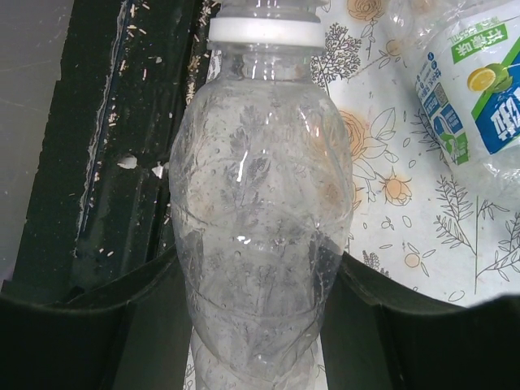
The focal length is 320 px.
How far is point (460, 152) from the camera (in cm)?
17.7
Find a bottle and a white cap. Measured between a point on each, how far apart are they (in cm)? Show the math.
Bottle: pixel (262, 187), depth ≈ 7.6 cm
White cap: pixel (231, 30), depth ≈ 7.6 cm
Gap in the image plane ≈ 3.9 cm
Depth gap = 7.6 − 7.6 = 0.0 cm
Total distance = √(gap in the image plane² + depth gap²) = √(3.9² + 0.0²) = 3.9 cm
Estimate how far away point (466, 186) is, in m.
0.190
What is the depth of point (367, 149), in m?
0.223
